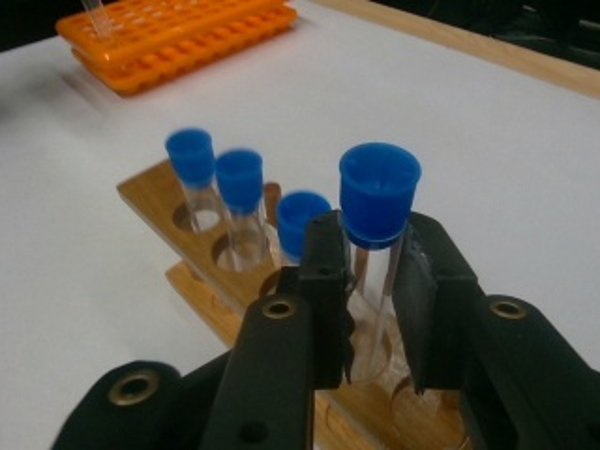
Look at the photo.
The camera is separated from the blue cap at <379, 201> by 7 centimeters.
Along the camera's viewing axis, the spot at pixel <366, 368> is 10 centimeters out.
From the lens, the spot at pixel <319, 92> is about 40 centimeters away.
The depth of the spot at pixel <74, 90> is 44 centimeters.
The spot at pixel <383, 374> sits 10 centimeters from the camera.
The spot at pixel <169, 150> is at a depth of 15 centimeters.
